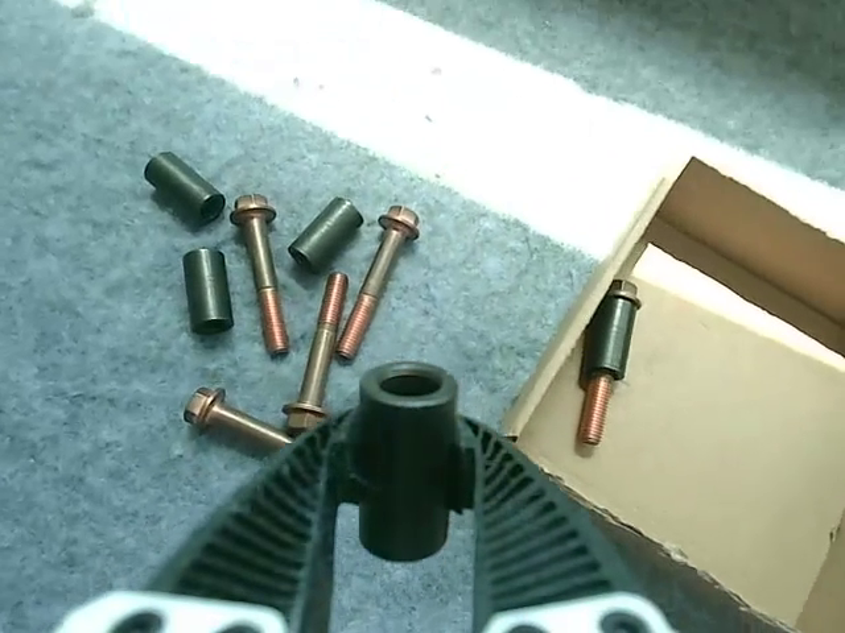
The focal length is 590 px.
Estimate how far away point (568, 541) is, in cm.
8.8
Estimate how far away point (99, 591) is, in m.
0.228
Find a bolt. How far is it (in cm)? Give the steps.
Pixel: (400, 223)
Opposite edges: (357, 352), (405, 207)
Span in the image = √((405 − 357)² + (352 − 207)²) = 153 px
Actual span ≈ 7.1 cm
Depth = focal length × actual span / span in the image = 590 × 7.1 / 153 = 27.4 cm
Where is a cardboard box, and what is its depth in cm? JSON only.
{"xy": [714, 478], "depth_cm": 26.4}
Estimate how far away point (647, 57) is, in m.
0.340
